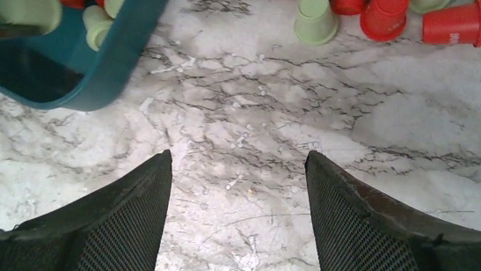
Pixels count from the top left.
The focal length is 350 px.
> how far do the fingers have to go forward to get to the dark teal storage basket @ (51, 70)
19.5 cm.
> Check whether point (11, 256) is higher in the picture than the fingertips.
No.
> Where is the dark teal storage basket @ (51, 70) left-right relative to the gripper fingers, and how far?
Left: 20.1 cm.
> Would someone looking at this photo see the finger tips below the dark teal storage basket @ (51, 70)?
Yes.
